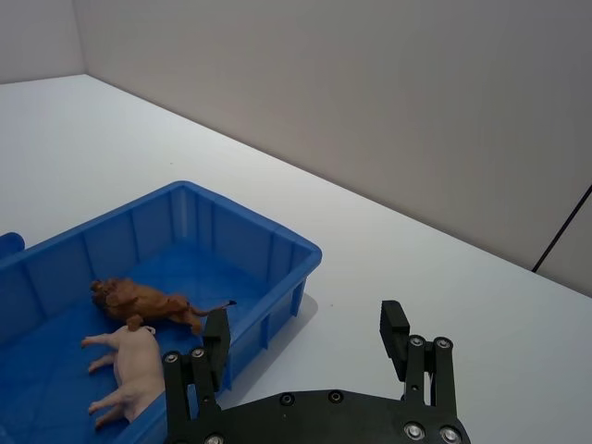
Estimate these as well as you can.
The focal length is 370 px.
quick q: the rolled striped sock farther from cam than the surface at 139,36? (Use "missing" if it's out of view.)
missing
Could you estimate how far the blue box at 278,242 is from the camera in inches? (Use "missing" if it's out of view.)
13.3 inches.
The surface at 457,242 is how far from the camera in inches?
19.1 inches.
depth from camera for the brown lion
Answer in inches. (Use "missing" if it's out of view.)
11.6 inches.
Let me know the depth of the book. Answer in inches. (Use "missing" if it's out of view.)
missing
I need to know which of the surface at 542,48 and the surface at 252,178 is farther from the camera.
The surface at 252,178.
